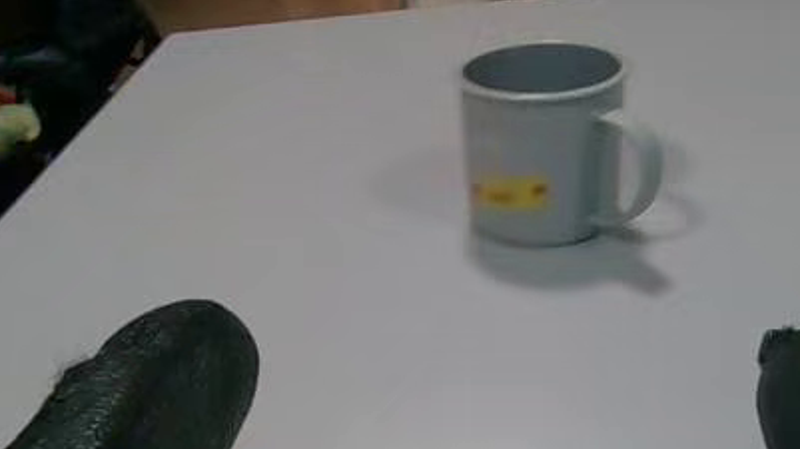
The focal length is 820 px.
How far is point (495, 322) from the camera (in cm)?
34.1
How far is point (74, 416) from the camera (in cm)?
7.0
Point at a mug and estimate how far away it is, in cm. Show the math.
Position in the image: (547, 128)
Edges: (465, 148), (656, 138)
Size in the image = √((656 − 465)² + (148 − 138)²) = 191 px
Physical size ≈ 8.6 cm
Distance = focal length × physical size / size in the image = 820 × 8.6 / 191 = 36.9 cm
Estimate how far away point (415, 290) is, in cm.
36.6
